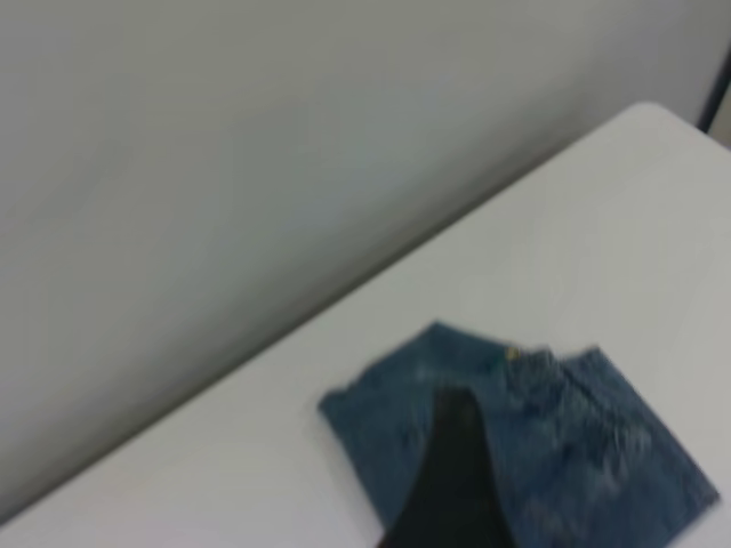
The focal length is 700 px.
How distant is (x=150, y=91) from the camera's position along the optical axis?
54.6 centimetres

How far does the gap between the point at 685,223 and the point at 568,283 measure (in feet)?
0.543

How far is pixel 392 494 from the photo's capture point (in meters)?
0.656

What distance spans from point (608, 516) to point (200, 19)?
0.525m

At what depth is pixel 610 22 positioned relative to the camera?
85.7cm

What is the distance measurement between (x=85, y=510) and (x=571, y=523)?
0.475 metres

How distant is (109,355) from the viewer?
2.411 feet

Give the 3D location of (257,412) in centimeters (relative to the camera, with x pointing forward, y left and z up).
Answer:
(75.4, 12.4, -14.1)

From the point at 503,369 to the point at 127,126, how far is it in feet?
1.371

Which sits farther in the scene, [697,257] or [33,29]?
[697,257]

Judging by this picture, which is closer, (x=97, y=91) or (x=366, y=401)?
(x=97, y=91)

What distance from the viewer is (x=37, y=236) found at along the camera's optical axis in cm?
57.7

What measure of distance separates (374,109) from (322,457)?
1.181 feet

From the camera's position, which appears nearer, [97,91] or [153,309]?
[97,91]

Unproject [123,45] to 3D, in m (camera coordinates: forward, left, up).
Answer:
(0.506, 0.179, 0.170)

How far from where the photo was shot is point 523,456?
2.091 ft

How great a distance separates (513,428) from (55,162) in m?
0.455

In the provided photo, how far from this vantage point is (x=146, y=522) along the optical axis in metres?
0.703

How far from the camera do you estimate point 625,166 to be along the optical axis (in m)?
0.891

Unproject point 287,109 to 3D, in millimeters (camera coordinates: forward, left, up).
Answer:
(642, 79, 159)

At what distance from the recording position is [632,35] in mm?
907
